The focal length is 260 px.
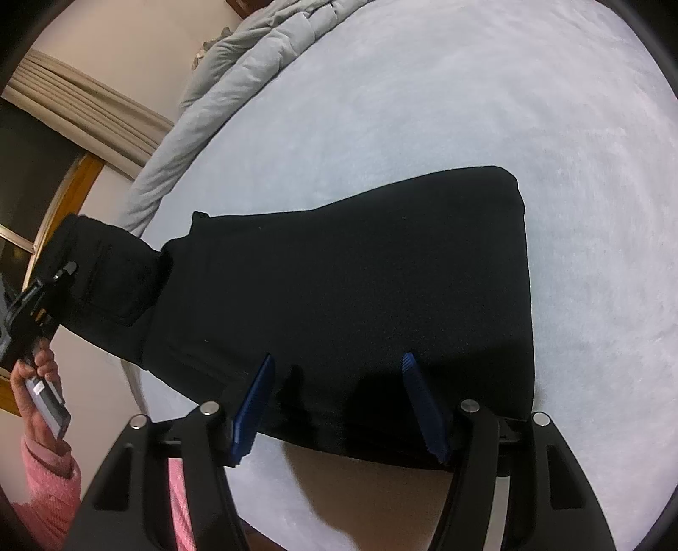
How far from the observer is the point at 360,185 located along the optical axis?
0.675ft

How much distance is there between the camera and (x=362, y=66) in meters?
0.304

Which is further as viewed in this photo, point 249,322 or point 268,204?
point 268,204

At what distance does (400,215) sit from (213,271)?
0.616 feet

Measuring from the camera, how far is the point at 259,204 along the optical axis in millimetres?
282

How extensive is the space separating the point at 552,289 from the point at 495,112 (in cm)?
15.9

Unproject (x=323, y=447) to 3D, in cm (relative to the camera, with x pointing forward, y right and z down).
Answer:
(13.4, -0.9, 9.5)

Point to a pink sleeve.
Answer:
(47, 496)

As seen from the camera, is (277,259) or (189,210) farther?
(189,210)

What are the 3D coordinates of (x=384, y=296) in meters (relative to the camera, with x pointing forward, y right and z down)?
(0.144, 0.026, 0.005)

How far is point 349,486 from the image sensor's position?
0.126 meters

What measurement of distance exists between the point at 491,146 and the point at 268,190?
0.239 m

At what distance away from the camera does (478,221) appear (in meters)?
0.130

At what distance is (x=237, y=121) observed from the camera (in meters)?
0.509

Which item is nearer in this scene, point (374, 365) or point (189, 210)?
point (374, 365)

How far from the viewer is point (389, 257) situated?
15.0 cm

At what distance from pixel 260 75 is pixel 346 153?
0.582 m

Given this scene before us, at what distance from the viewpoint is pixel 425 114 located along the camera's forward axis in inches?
7.67
